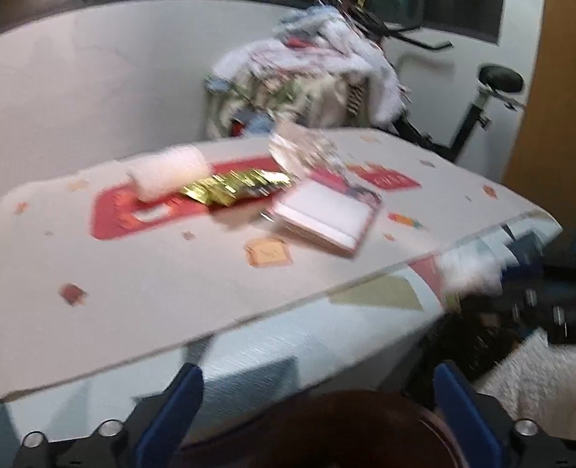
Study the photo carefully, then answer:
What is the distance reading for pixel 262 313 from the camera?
0.238m

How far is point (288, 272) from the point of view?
0.281 m

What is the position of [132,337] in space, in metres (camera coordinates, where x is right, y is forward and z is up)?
(-0.122, 0.209, -0.075)

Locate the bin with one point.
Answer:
[440,426]

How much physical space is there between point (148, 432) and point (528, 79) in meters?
1.618

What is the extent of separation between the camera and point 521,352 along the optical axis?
0.290 m

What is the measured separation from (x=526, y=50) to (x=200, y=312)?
1.614 m

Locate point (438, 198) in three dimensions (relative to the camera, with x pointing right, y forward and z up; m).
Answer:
(0.234, 0.448, 0.061)

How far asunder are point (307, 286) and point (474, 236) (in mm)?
253

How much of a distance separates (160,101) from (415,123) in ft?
4.093

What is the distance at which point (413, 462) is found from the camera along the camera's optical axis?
0.321 metres

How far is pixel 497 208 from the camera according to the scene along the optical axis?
44.9 centimetres

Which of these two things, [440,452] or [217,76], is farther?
[217,76]

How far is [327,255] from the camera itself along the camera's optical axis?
305 millimetres

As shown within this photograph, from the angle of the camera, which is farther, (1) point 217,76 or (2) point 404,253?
(1) point 217,76

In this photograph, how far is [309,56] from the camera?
1039 millimetres

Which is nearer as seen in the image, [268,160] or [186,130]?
[268,160]

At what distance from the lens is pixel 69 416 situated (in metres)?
0.147
